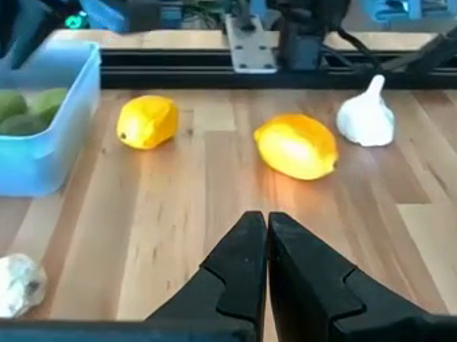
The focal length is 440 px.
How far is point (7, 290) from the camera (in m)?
0.263
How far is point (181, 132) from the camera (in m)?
0.452
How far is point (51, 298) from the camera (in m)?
0.293
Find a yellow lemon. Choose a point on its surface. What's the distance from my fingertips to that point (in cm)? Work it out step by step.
Where the fingertips would meet: pixel (269, 235), depth ≈ 11.0 cm
Yellow lemon: pixel (297, 143), depth ≈ 37.7 cm
Forward = object depth − fingertip depth = 37.7 − 11.0 = 26.7 cm
Right of the fingertips ≈ 4.8 cm
Down from the fingertips ≈ -3.2 cm
Distance = √(forward² + right² + down²) = √(26.7² + 4.8² + (-3.2)²) = 27.3 cm
